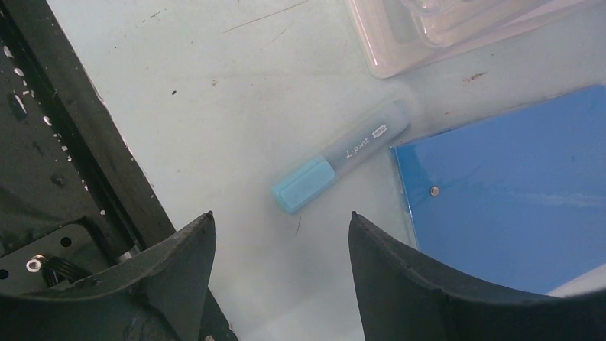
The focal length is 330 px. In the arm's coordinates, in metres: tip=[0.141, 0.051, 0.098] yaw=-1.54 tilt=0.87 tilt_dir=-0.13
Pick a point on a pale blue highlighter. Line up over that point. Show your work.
Pale blue highlighter: pixel (384, 122)
Spot straight below the gripper: (257, 201)
Offset right in the image: about 0.093 m
Offset up in the image: about 0.058 m
Image right, in the arm's axes = (cos(yaw), sin(yaw)) = (cos(-1.54), sin(-1.54)) = (0.031, -1.000)
Image up, in the arm's axes = (-sin(yaw), cos(yaw)) = (1.000, 0.031)
Move = offset right * image right + offset up * image up = 0.093 * (0.031, -1.000) + 0.058 * (1.000, 0.031) = (0.061, -0.091) m
Target = tip + move = (0.141, 0.051) + (0.061, -0.091) = (0.202, -0.040) m
Distance to move = sqrt(0.061^2 + (-0.091)^2) = 0.110 m
Lined up before the move (within 0.02 m)? 0.110 >= 0.02, so no
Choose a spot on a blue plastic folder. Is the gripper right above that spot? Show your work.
Blue plastic folder: pixel (510, 214)
Spot straight below the gripper: (257, 201)
Offset right in the image: about 0.205 m
Offset up in the image: about -0.013 m
Image right, in the arm's axes = (cos(yaw), sin(yaw)) = (cos(-1.54), sin(-1.54)) = (0.031, -1.000)
Image up, in the arm's axes = (-sin(yaw), cos(yaw)) = (1.000, 0.031)
Move = offset right * image right + offset up * image up = 0.205 * (0.031, -1.000) + (-0.013) * (1.000, 0.031) = (-0.007, -0.205) m
Target = tip + move = (0.141, 0.051) + (-0.007, -0.205) = (0.134, -0.154) m
Distance to move = sqrt((-0.007)^2 + (-0.205)^2) = 0.205 m
Lined up (within 0.02 m)? 0.205 >= 0.02, so no
